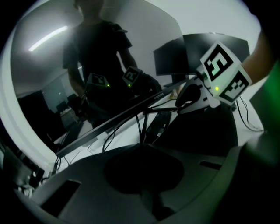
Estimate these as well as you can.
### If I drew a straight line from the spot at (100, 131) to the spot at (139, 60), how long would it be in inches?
7.1 inches

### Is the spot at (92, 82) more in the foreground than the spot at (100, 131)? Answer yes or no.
Yes

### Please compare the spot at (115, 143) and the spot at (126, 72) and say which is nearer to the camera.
The spot at (126, 72)

